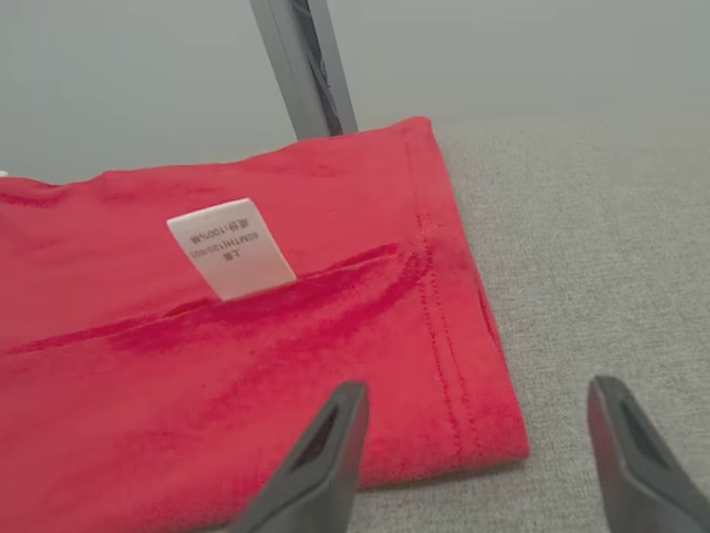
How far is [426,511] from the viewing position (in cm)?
12.8

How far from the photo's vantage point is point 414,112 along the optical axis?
1.946 feet

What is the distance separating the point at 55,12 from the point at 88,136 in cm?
11.6

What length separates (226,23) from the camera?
1.901 feet

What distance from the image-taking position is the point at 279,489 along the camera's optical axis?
0.265 ft

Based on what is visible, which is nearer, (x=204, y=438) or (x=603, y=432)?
(x=603, y=432)

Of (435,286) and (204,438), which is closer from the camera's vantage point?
(204,438)

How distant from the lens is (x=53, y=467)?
161 mm

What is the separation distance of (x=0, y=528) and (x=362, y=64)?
515mm

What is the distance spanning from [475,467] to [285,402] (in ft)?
0.187

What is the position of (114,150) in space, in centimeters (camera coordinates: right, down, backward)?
(-24.7, -11.9, -66.0)

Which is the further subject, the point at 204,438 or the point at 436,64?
the point at 436,64

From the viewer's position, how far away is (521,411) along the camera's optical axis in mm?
145

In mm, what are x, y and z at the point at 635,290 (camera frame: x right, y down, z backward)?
(94, 7, -172)

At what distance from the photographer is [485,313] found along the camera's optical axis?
0.170m

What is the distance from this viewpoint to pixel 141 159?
0.662 metres

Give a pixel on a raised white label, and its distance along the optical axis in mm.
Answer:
[229, 249], 177 mm

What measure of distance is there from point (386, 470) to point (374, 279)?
72mm
